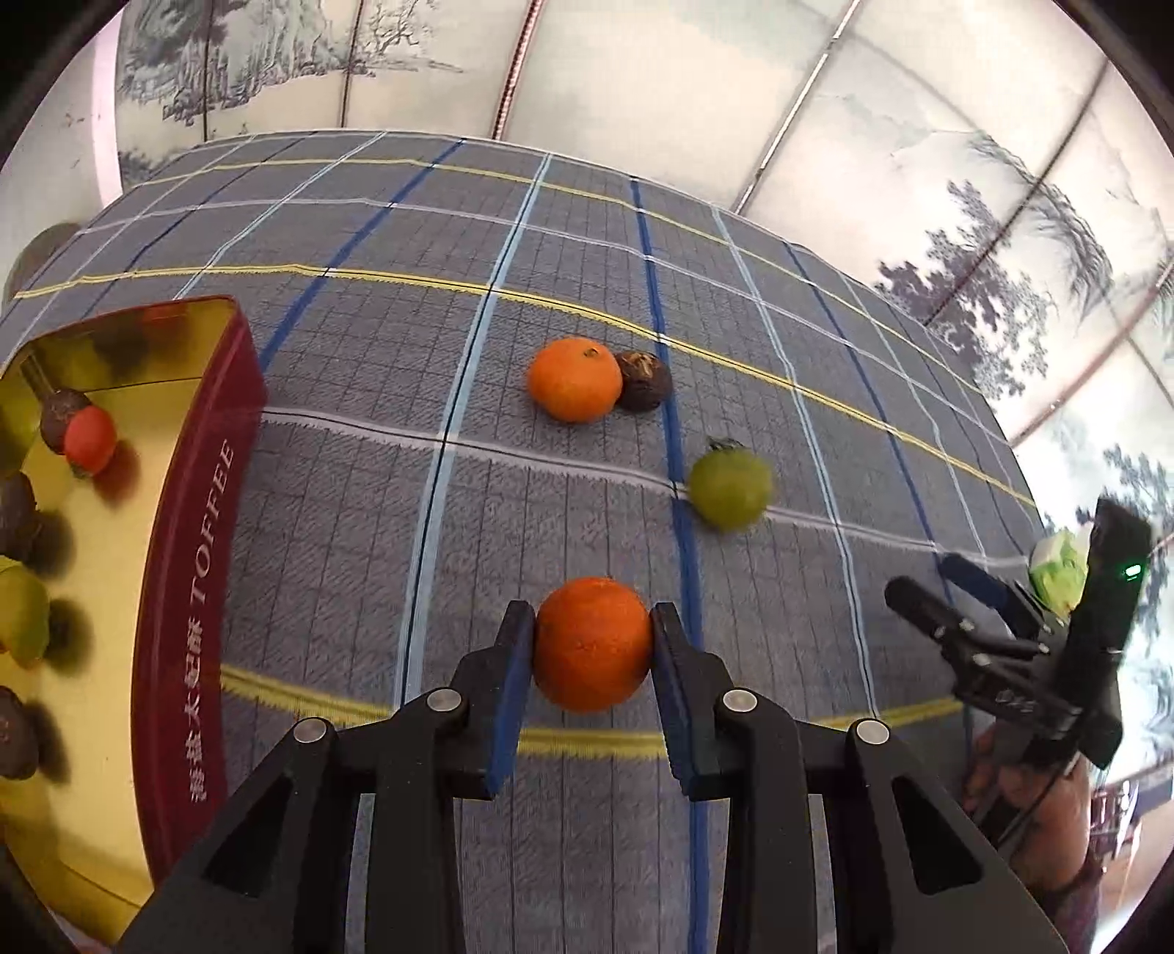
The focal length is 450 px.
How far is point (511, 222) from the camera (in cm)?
29.5
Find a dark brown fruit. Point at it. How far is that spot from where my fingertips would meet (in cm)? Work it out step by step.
Where the fingertips would meet: pixel (587, 614), depth ≈ 13.1 cm
Dark brown fruit: pixel (644, 382), depth ≈ 20.8 cm
Forward = object depth − fingertip depth = 20.8 − 13.1 = 7.7 cm
Right of the fingertips ≈ 2.7 cm
Down from the fingertips ≈ -8.9 cm
Total distance = √(forward² + right² + down²) = √(7.7² + 2.7² + (-8.9)²) = 12.1 cm
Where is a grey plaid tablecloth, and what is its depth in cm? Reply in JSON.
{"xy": [353, 514], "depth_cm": 15.2}
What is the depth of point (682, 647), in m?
0.093
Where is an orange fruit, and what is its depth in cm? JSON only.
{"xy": [593, 644], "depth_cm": 10.0}
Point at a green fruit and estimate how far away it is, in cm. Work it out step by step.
Pixel: (731, 490)
Opposite edges: (706, 526), (752, 450)
Span in the image = √((752 − 706)² + (526 − 450)²) = 89 px
True span ≈ 3.8 cm
Depth = focal length × true span / span in the image = 450 × 3.8 / 89 = 19.2 cm
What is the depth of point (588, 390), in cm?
18.5
